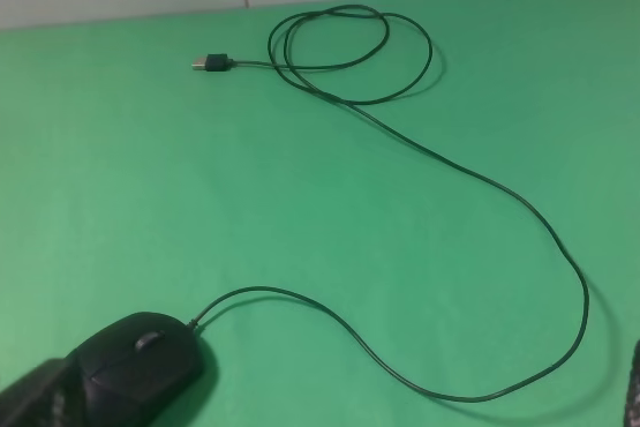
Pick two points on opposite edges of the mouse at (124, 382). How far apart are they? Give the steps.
Actual size ≈ 5.9 cm
Edge pixels: (84, 341), (156, 414)
Size in pixels = √((156 - 84)² + (414 - 341)²) = 103 px
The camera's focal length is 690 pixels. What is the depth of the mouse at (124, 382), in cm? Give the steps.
Depth = focal length × actual size / size in pixels = 690 × 5.9 / 103 = 39.5 cm
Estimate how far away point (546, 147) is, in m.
0.512
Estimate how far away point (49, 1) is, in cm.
65.5
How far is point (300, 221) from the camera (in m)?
0.483
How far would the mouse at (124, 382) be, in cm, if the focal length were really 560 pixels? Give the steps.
Depth = focal length × actual size / size in pixels = 560 × 5.9 / 103 = 32.1 cm
